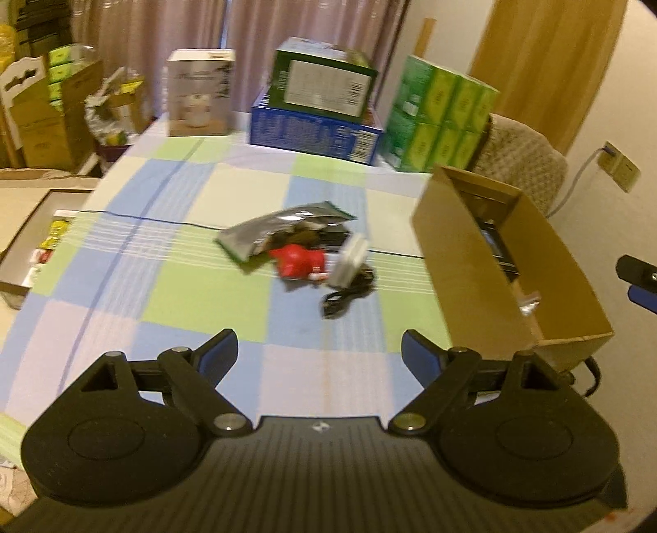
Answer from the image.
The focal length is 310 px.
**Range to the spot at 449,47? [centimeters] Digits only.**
73.2

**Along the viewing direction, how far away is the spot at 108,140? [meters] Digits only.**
0.892

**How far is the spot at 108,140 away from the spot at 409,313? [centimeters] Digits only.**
117.0

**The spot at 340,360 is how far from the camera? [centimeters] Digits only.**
33.7

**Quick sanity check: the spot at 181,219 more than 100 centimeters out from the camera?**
no

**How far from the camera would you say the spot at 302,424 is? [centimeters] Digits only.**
6.0

